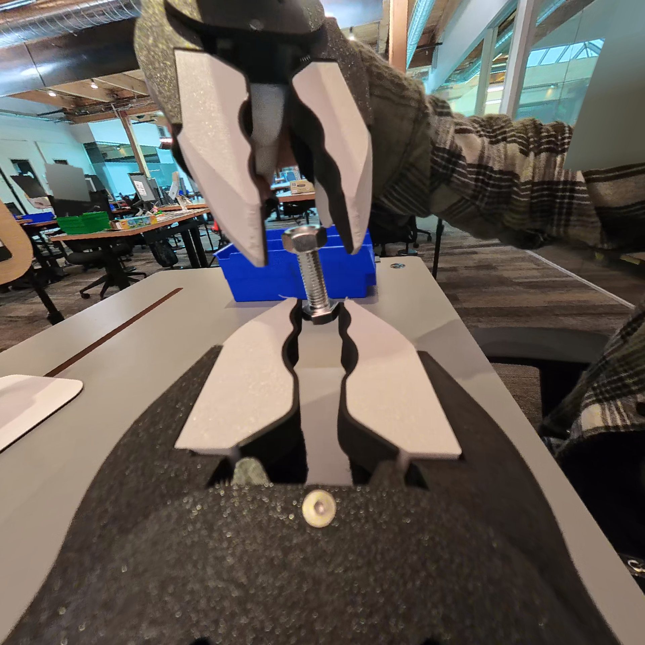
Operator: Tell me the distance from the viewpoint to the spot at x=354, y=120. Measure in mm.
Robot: 120mm.
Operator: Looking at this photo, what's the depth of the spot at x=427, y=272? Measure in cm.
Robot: It's roughly 59.7cm from the lens.
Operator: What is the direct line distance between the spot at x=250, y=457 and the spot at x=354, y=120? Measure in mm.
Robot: My estimate is 138mm.
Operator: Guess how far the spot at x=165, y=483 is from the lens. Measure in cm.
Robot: 5.6cm, roughly.
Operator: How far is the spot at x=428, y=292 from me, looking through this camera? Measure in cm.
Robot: About 50.3cm.
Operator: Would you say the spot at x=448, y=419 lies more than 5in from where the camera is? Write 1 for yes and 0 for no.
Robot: 0
